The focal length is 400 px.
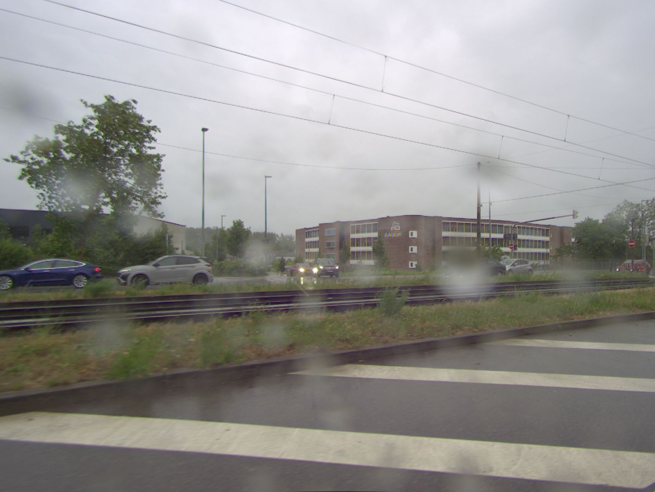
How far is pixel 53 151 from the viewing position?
2673 centimetres

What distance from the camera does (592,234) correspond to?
57.8m

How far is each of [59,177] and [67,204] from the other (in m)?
2.18

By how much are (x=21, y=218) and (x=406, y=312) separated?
298 feet

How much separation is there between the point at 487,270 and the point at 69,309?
19472 mm

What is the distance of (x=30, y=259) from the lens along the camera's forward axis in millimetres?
25838

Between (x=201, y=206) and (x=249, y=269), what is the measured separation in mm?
5908

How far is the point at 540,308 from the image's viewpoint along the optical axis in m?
8.57

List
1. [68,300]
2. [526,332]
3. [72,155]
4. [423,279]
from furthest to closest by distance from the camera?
[72,155] → [423,279] → [68,300] → [526,332]

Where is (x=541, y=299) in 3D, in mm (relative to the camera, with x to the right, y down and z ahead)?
(5180, 1256, 9510)

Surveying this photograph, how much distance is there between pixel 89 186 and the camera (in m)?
27.0

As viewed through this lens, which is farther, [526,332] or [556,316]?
[556,316]

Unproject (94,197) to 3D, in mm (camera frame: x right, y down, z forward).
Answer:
(-14041, -2812, 25032)

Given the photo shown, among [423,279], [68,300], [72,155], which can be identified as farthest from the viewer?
[72,155]

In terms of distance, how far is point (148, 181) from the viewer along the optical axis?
26500mm

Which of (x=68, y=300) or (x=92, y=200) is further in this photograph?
(x=92, y=200)

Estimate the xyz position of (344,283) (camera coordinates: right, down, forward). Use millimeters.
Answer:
(672, 1429, 16159)

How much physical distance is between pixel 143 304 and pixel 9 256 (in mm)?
18715

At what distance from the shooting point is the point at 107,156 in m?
27.4

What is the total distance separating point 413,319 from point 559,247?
235ft

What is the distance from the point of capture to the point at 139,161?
26.6 m

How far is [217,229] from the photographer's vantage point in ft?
168

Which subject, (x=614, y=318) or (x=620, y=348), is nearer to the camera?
(x=620, y=348)
